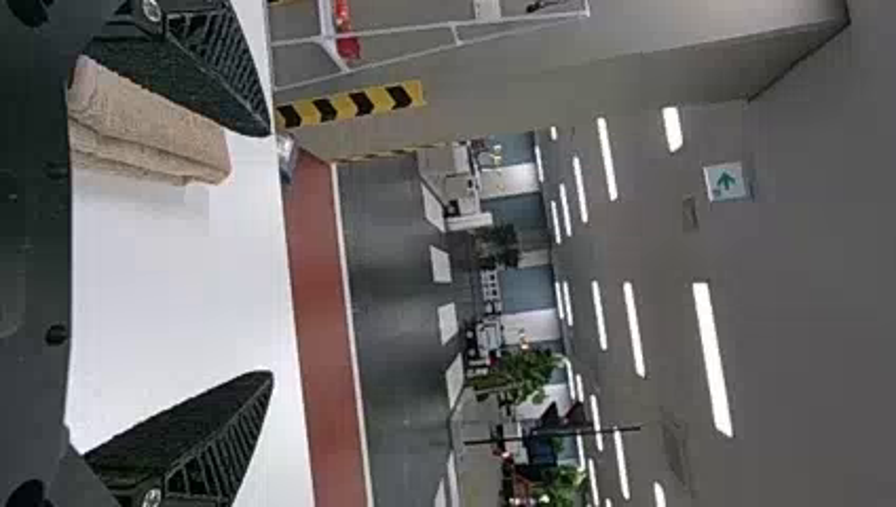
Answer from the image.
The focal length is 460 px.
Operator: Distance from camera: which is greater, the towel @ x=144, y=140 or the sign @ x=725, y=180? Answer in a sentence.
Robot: Between the sign @ x=725, y=180 and the towel @ x=144, y=140, the one that lies farther from the camera is the sign.
